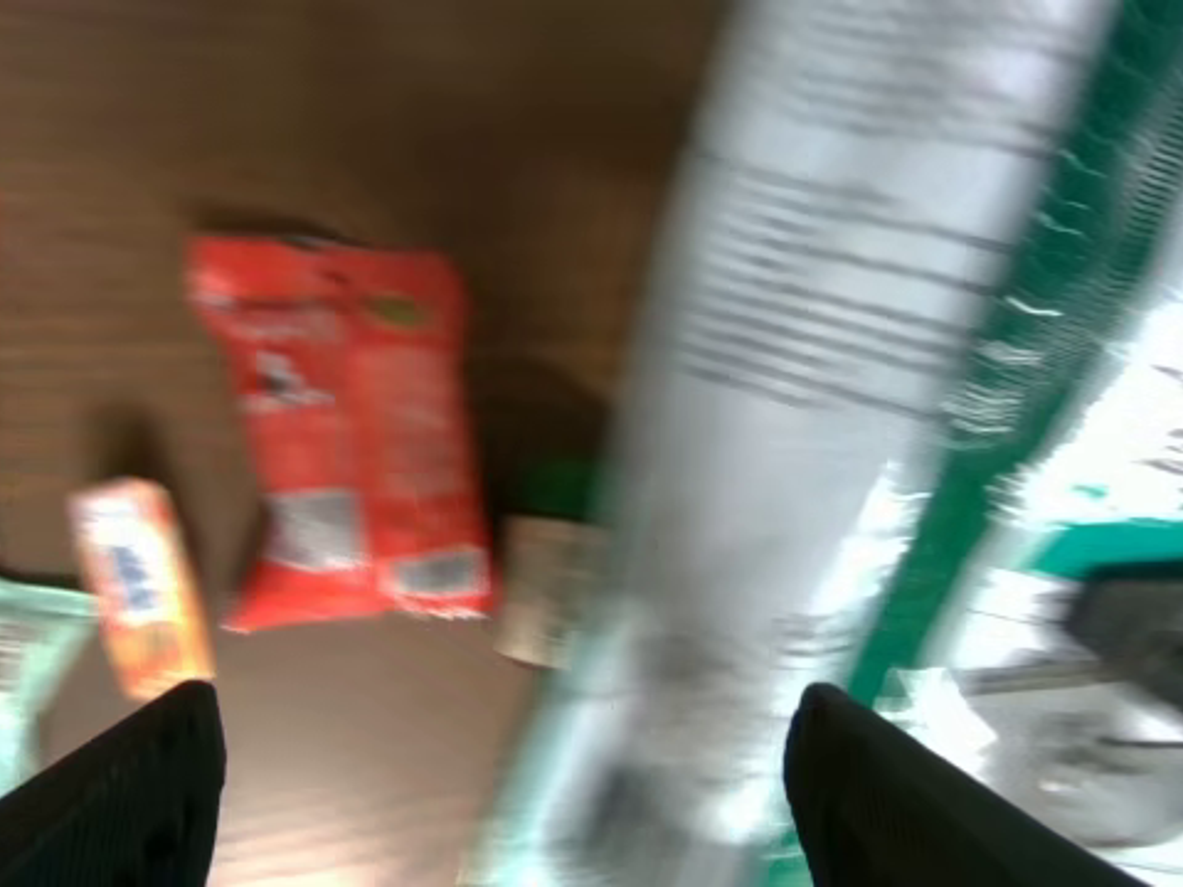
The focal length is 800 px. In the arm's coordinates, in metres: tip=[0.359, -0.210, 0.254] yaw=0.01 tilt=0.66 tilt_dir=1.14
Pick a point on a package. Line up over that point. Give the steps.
Package: pixel (124, 516)
Spot straight below the gripper: (311, 601)
Error right in the image ≈ -0.066 m
Error up in the image ≈ 0.031 m
Image right, in the arm's axes = (cos(yaw), sin(yaw)) = (cos(0.01), sin(0.01)) = (1.000, 0.010)
Image up, in the arm's axes = (-sin(yaw), cos(yaw)) = (-0.010, 1.000)
Move = error right × image right + error up × image up = -0.066 × (1.000, 0.010) + 0.031 × (-0.010, 1.000) = (-0.066, 0.030) m
Target = tip + move = (0.359, -0.210) + (-0.066, 0.030) = (0.293, -0.180) m
Distance to move = √((-0.066)² + 0.030²) = 0.072 m
Lined up before moving (within 0.02 m)? 0.072 ≥ 0.02, so no
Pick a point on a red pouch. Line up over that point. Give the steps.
Red pouch: pixel (336, 319)
Spot straight below the gripper: (311, 601)
Error right in the image ≈ 0.006 m
Error up in the image ≈ 0.112 m
Image right, in the arm's axes = (cos(yaw), sin(yaw)) = (cos(0.01), sin(0.01)) = (1.000, 0.010)
Image up, in the arm's axes = (-sin(yaw), cos(yaw)) = (-0.010, 1.000)
Move = error right × image right + error up × image up = 0.006 × (1.000, 0.010) + 0.112 × (-0.010, 1.000) = (0.005, 0.112) m
Target = tip + move = (0.359, -0.210) + (0.005, 0.112) = (0.364, -0.098) m
Distance to move = √(0.005² + 0.112²) = 0.112 m
Lined up before moving (within 0.02 m)? 0.112 ≥ 0.02, so no
